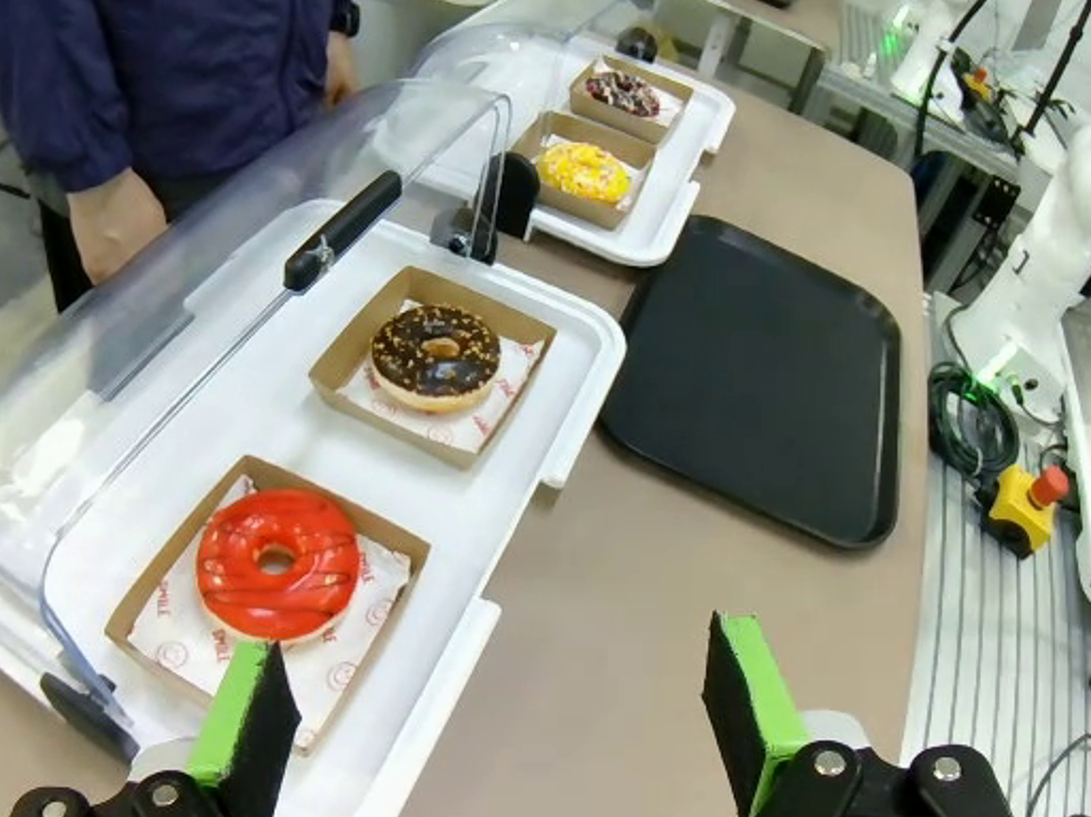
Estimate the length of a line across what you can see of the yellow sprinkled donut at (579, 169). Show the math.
True span ~ 9.3 cm
Edge pixels: (540, 155), (629, 185)
Apparent span = sqrt((629 - 540)**2 + (185 - 155)**2) = 94 px
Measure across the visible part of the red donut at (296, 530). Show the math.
True span ~ 9.3 cm
Edge pixels: (196, 564), (360, 564)
Apparent span = 360 - 196 = 164 px
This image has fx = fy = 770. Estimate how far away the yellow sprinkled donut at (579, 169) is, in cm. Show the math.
Depth = focal length * true span / apparent span = 770 * 9.3 / 94 = 76.2 cm
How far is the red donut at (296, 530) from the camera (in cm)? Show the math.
Depth = focal length * true span / apparent span = 770 * 9.3 / 164 = 43.7 cm
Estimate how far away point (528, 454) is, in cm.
52.8
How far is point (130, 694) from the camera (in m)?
0.381
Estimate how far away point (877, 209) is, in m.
0.863
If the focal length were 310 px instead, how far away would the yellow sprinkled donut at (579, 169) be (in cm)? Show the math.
Depth = focal length * true span / apparent span = 310 * 9.3 / 94 = 30.7 cm
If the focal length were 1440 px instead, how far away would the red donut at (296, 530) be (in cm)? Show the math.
Depth = focal length * true span / apparent span = 1440 * 9.3 / 164 = 81.7 cm
